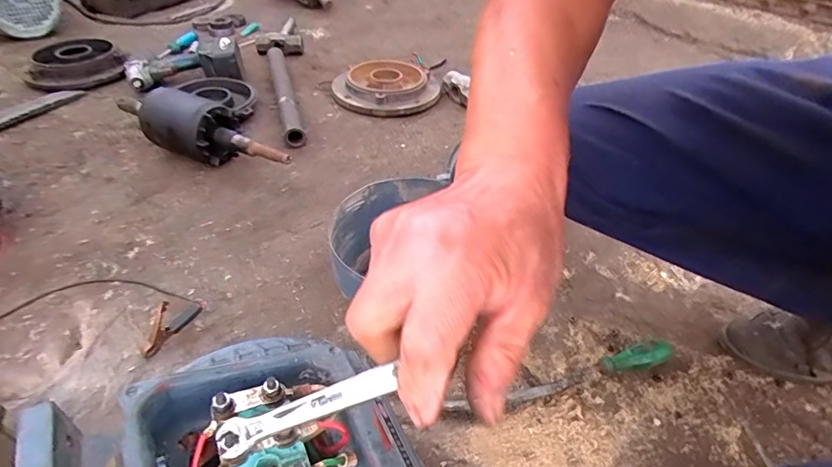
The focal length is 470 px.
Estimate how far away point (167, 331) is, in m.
0.545
